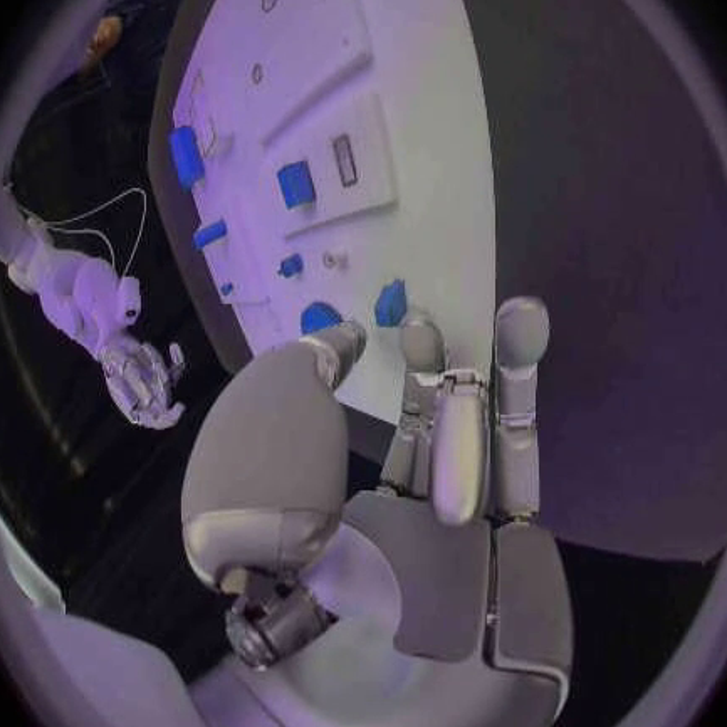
Query: Estimate the distance from the camera to the board seen at (418, 111). Answer in millimetres.
Result: 84mm
Query: Estimate the distance from the camera to the surface at (497, 222). Answer in millimetres.
Result: 93mm
Query: Estimate the distance from the camera to the surface at (425, 115). Answer in millimetres.
Result: 83mm
